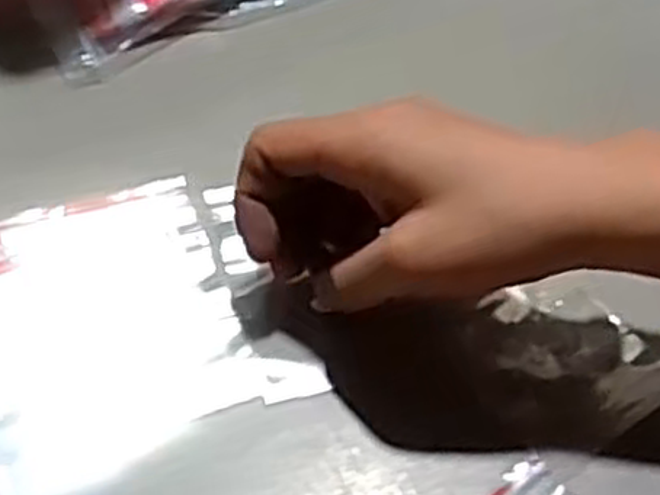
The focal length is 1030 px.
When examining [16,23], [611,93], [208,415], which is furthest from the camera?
[611,93]

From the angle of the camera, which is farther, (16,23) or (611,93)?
(611,93)

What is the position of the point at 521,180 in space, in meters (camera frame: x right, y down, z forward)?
(0.062, -0.022, 0.335)

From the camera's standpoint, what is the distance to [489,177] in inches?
13.21

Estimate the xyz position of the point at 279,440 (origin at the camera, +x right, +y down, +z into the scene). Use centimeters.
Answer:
(-1.9, 7.2, 38.1)

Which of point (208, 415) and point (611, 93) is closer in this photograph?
point (208, 415)

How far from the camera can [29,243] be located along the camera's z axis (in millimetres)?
424

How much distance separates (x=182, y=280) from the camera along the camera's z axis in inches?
16.64

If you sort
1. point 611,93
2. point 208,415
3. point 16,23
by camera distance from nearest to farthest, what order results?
point 208,415, point 16,23, point 611,93

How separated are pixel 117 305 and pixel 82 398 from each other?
0.04 meters

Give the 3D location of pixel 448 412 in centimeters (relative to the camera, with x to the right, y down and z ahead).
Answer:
(6.3, 8.9, 55.1)

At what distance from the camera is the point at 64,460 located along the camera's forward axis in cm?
37.3

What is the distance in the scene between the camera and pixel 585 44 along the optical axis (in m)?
0.58

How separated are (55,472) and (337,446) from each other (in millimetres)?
103

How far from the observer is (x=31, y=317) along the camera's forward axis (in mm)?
409

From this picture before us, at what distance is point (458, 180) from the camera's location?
33.6 cm

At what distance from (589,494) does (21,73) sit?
319 mm

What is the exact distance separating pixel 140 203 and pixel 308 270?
0.258ft

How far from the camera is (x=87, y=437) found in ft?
1.24

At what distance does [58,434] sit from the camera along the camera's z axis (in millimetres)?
379

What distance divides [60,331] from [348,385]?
0.649 feet

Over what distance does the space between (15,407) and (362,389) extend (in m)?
0.22
